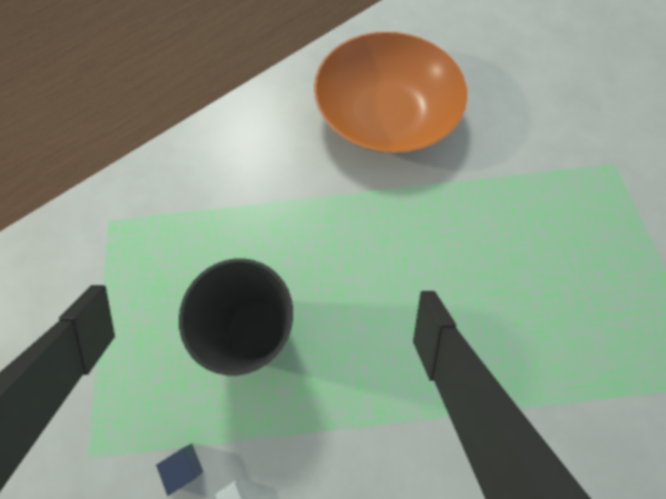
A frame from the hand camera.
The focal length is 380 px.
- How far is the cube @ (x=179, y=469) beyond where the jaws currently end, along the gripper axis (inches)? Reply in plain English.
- 4.2 inches.
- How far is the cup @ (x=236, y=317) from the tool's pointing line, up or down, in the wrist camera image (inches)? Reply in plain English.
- Shift 5.6 inches down to line up.
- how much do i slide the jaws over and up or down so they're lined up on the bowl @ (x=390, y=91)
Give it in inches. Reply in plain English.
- 4.8 inches right and 2.3 inches up, then it's aligned.
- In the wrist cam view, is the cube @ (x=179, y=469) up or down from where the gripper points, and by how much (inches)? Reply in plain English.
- 8.6 inches down.
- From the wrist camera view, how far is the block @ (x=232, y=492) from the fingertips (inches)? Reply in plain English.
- The fingertips are 10.2 inches from the block @ (x=232, y=492).
